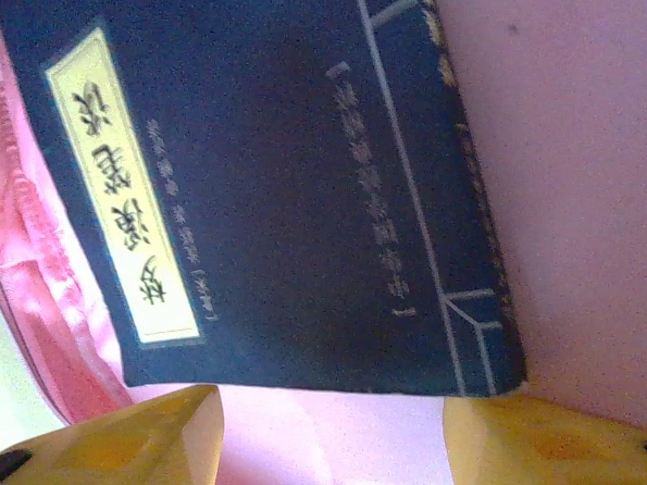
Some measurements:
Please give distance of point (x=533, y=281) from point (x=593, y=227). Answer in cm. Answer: 1.3 cm.
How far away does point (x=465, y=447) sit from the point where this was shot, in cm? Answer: 7.9 cm.
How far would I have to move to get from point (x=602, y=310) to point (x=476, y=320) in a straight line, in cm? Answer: 1.9 cm.
